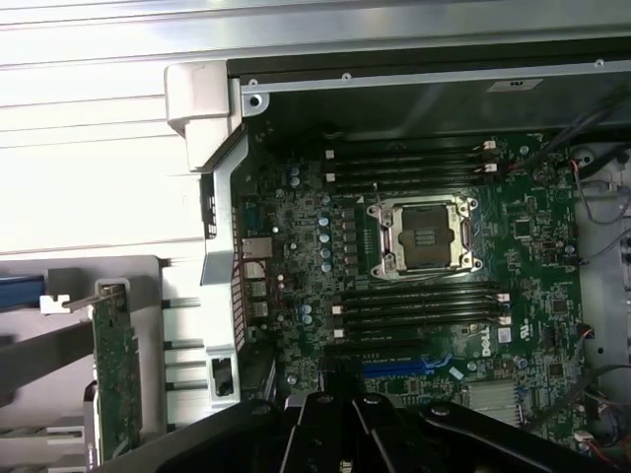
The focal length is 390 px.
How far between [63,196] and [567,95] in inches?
17.09

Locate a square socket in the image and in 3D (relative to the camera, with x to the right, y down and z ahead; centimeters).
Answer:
[425, 235], at (10.1, -0.6, 35.2)

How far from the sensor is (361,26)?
0.37 meters

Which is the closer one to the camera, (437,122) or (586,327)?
(437,122)

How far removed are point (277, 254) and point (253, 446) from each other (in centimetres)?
26.3

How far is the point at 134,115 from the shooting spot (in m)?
0.37

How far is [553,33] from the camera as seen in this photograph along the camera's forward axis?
0.37m

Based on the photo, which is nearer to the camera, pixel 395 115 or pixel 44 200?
pixel 395 115

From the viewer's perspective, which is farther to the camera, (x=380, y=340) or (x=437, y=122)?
(x=380, y=340)

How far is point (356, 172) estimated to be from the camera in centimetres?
35.2

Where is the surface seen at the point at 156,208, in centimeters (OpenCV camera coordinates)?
(-15.2, -3.2, 37.1)

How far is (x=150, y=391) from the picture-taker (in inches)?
14.31

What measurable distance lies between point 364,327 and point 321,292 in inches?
1.97

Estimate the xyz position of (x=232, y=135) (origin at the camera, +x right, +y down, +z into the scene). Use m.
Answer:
(-0.044, -0.057, 0.210)

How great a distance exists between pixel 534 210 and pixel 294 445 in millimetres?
352

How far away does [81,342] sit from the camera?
34.1 cm

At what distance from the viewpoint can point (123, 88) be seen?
0.37 m

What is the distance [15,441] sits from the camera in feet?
1.18
